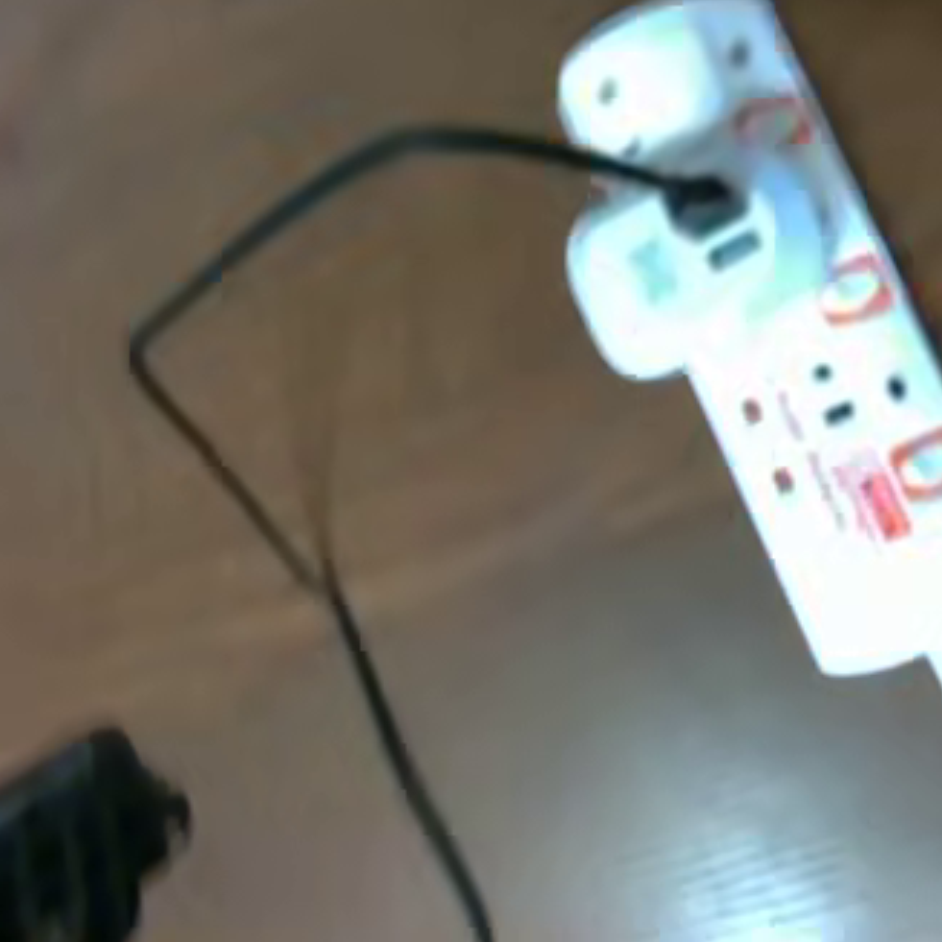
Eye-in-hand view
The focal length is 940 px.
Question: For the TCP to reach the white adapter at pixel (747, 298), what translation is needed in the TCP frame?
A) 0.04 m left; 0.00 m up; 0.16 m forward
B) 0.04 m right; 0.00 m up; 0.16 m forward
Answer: B) 0.04 m right; 0.00 m up; 0.16 m forward

